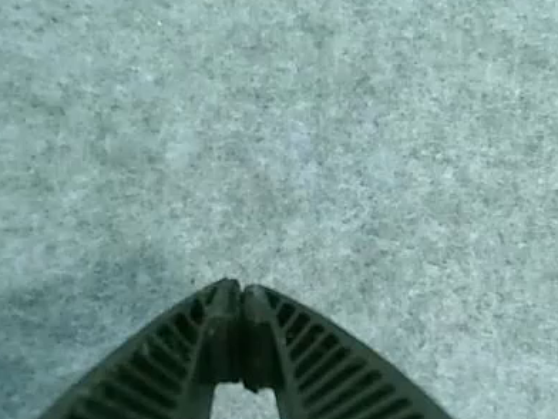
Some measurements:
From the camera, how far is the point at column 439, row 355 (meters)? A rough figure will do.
~0.16m
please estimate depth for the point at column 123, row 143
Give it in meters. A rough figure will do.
~0.15m
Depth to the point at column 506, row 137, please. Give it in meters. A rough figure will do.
~0.17m
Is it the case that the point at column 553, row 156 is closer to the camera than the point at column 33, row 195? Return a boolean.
false
